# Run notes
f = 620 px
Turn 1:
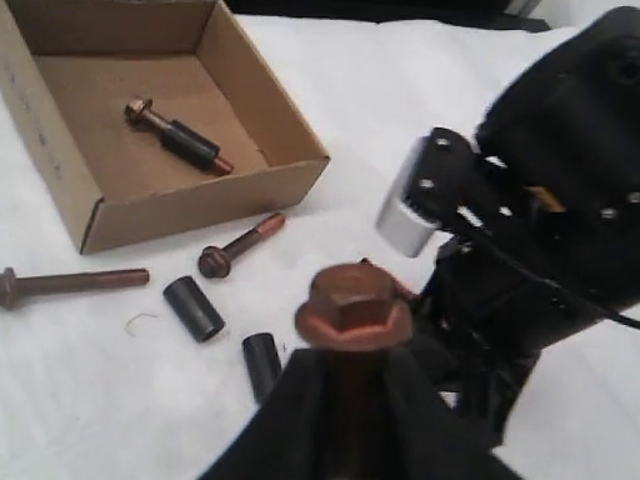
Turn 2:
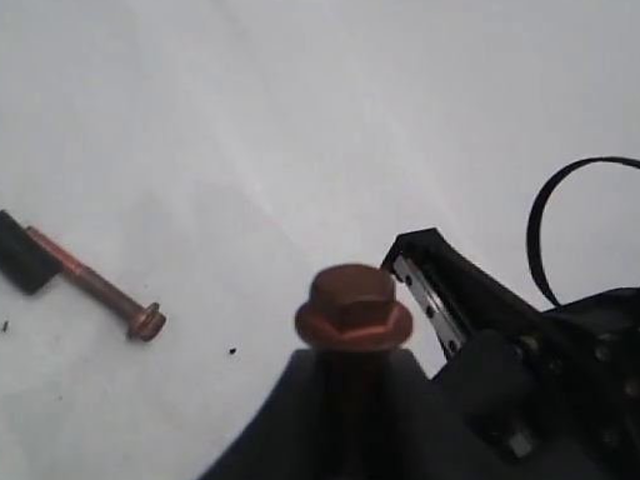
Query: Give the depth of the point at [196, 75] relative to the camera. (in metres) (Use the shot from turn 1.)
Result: About 0.448 m.
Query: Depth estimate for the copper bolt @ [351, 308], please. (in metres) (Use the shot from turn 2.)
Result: Depth: 0.103 m.
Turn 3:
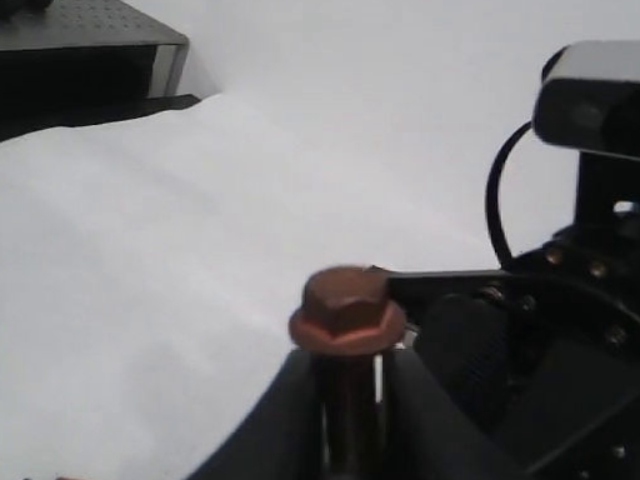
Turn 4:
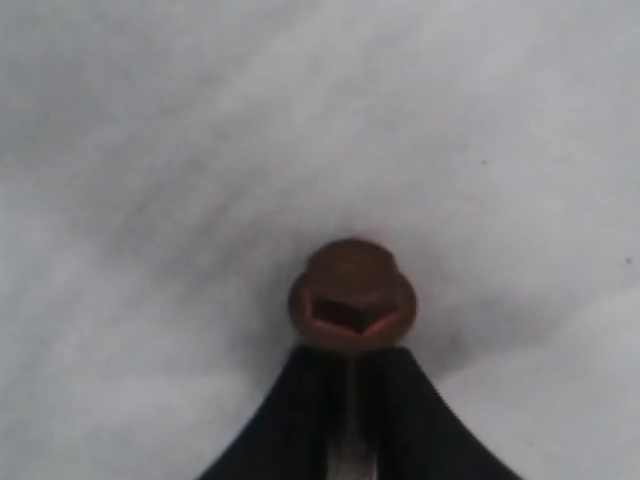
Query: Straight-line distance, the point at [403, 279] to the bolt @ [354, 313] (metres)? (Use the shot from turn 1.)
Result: Around 0.325 m.
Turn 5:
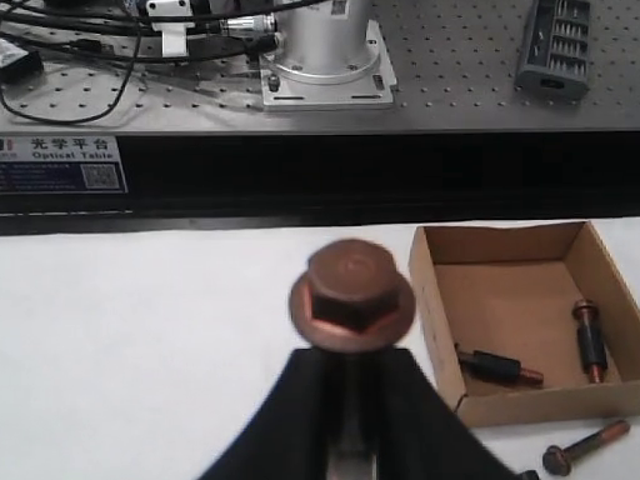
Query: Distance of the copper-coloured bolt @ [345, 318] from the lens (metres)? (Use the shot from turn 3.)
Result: Close to 0.097 m.
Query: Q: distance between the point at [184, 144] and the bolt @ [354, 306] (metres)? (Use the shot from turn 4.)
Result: About 0.035 m.
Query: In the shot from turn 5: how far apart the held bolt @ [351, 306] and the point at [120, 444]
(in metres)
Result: About 0.376 m.
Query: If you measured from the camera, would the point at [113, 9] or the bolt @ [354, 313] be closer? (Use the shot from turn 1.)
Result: Going with the bolt @ [354, 313].
